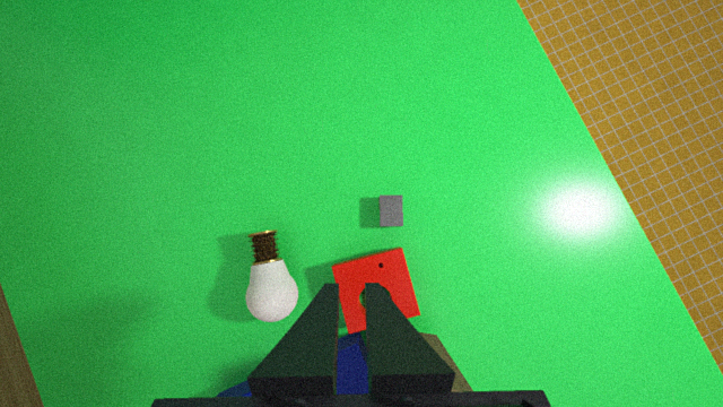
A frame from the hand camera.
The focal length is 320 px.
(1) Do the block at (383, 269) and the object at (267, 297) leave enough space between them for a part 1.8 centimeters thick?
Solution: yep
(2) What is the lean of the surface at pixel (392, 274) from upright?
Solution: 90 deg
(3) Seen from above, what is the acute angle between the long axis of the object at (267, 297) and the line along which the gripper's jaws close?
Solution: 80 deg
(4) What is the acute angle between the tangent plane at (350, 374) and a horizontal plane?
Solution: 0 deg
